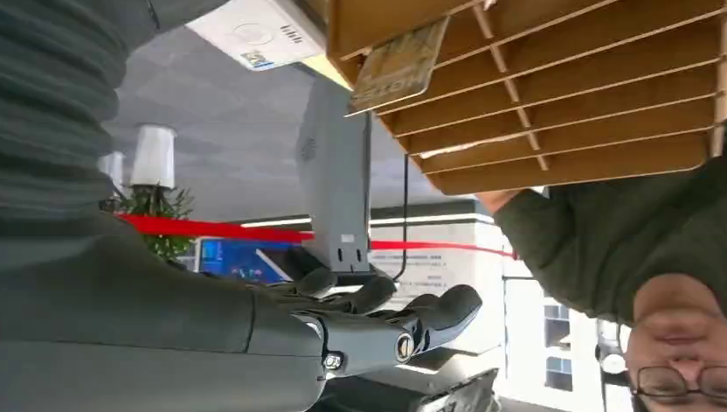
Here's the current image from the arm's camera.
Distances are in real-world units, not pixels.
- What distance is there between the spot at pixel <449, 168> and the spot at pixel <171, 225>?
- 110 centimeters.
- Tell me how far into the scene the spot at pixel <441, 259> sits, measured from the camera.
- 534 centimeters.
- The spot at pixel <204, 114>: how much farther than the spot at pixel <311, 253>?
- 105 centimeters.
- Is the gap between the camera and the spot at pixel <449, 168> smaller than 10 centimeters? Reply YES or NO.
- NO.
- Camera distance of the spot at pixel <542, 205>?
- 75 centimeters.
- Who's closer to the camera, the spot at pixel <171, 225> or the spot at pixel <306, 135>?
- The spot at pixel <171, 225>.
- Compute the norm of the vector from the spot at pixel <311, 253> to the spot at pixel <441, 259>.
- 413 centimeters.
